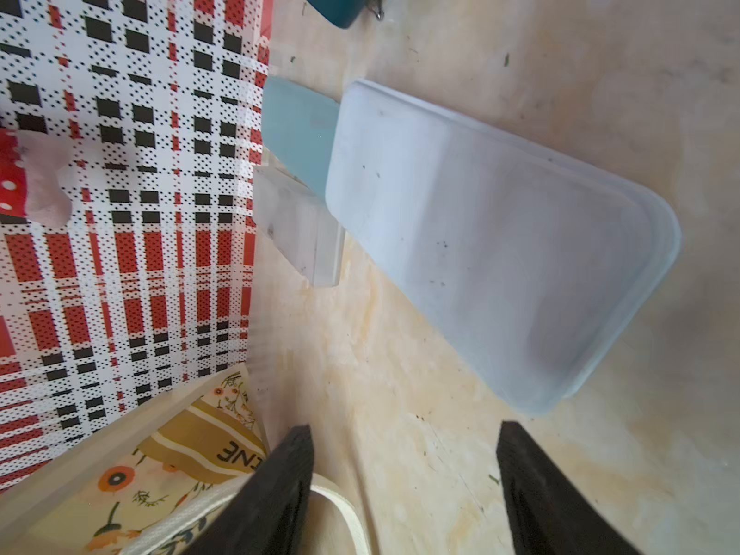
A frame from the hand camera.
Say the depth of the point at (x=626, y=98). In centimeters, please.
The depth is 10.3 centimetres.
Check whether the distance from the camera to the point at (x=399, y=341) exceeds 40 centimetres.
nope
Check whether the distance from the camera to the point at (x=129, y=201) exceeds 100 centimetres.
nope
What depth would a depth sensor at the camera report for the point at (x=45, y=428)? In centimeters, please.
Estimated at 59.9 centimetres.
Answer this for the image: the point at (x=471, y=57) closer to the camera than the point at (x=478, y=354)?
nope
